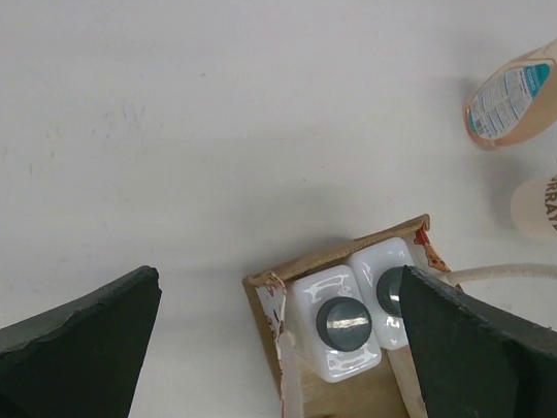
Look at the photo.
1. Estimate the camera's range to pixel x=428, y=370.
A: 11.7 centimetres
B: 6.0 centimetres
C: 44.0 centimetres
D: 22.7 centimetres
A
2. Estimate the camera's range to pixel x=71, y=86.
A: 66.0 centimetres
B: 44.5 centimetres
B
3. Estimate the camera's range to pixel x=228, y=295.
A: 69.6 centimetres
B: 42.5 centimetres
B
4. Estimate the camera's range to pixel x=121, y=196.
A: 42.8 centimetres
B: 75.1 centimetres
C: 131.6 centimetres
A
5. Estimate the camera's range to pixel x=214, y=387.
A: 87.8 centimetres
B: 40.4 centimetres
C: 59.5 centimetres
B
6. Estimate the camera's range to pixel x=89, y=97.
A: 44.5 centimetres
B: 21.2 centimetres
A
